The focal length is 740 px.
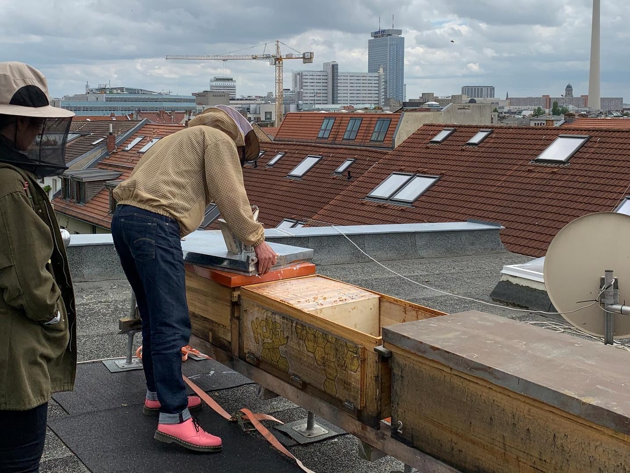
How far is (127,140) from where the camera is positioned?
4391 cm

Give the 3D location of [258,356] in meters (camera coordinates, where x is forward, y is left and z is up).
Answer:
(4.11, 0.31, -0.66)

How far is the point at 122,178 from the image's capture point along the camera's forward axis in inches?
1503

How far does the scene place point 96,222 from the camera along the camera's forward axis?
112ft

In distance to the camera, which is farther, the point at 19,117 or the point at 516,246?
the point at 516,246

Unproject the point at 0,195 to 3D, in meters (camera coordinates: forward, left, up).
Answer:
(2.67, 1.13, 0.15)

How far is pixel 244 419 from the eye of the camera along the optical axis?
4290mm

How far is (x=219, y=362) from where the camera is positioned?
193 inches

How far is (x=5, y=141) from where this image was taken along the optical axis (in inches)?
110

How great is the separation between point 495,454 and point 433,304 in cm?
473

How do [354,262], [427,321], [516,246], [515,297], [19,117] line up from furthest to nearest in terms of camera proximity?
1. [516,246]
2. [354,262]
3. [515,297]
4. [427,321]
5. [19,117]

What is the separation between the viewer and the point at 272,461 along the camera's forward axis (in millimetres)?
3878

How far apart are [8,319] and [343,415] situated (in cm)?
158

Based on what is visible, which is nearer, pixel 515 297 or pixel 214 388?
pixel 214 388

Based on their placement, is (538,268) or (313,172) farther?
(313,172)

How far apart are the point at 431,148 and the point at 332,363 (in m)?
17.6

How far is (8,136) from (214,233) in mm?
2700

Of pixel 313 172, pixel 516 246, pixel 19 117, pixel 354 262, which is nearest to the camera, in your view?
pixel 19 117

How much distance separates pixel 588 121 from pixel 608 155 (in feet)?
82.8

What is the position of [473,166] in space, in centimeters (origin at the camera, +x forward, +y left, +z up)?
(1818, -389, 171)

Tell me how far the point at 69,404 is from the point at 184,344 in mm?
1127

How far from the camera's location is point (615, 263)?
446 cm

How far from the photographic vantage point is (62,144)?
120 inches
